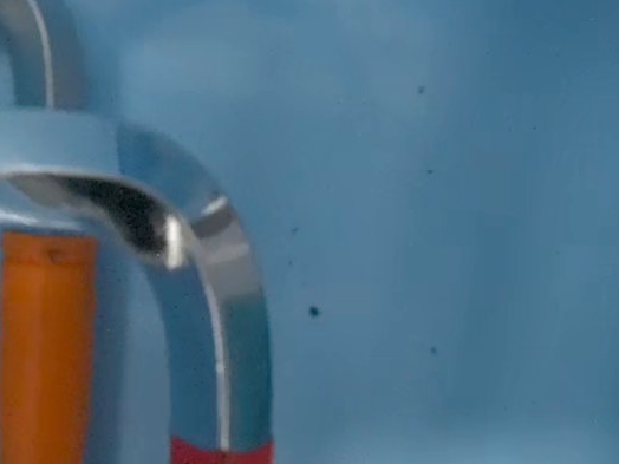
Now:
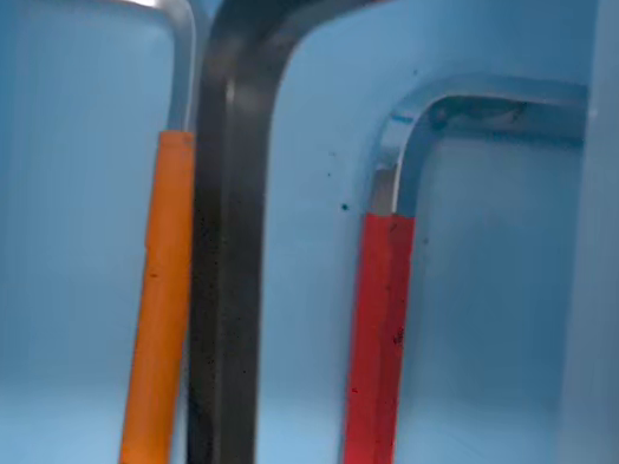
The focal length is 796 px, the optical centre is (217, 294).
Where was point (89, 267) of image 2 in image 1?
out of view
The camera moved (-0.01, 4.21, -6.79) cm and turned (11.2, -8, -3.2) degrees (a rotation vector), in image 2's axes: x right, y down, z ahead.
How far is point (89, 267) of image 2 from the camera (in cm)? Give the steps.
Same point in image 1: out of view, so can't triangulate
Depth ≈ 17.0 cm
